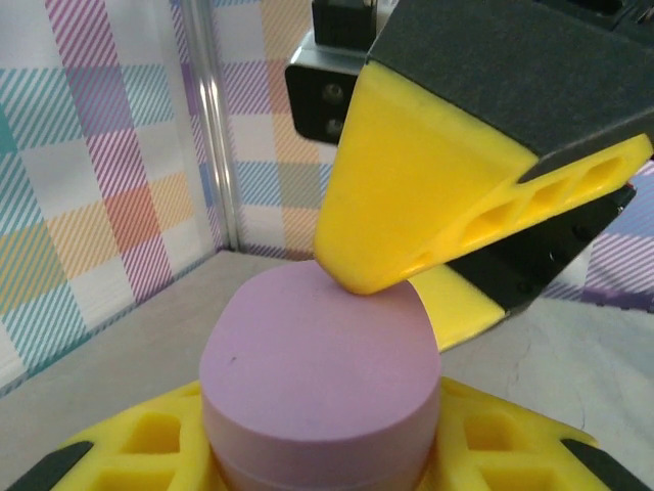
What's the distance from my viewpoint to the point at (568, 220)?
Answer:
13.0 cm.
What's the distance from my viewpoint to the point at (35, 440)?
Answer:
39.6 cm.
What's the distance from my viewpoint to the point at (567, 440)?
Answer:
6.0 cm.
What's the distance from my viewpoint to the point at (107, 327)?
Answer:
60.2 cm.
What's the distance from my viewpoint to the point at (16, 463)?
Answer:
37.2 cm.
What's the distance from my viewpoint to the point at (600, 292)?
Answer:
61.2 cm.
